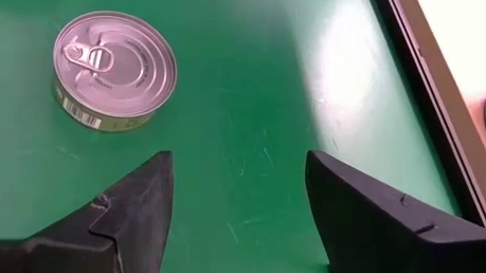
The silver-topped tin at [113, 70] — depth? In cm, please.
23.9 centimetres.

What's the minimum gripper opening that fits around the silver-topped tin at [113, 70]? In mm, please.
83 millimetres.

